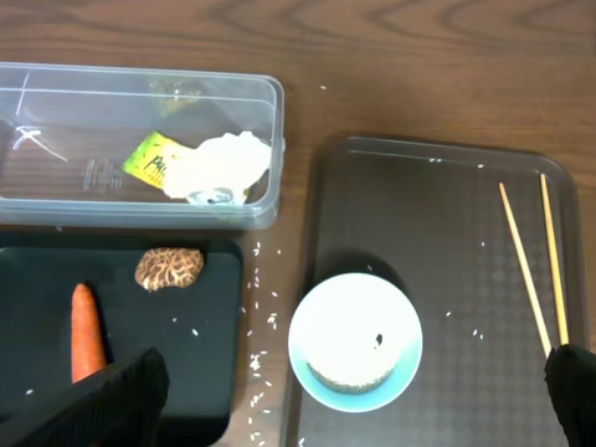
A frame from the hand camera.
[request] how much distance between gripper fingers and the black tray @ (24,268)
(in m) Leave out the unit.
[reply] 0.449
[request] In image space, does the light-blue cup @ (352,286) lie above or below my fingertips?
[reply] above
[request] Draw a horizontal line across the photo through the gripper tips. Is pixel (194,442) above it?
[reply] no
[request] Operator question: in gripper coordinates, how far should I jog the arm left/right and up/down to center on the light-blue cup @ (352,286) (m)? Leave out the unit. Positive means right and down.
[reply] -0.007, 0.149
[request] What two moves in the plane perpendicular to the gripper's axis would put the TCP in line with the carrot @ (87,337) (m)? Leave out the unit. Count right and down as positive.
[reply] -0.249, 0.183
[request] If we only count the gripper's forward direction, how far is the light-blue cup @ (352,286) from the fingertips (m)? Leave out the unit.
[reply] 0.246
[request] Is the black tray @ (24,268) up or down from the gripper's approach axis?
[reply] down
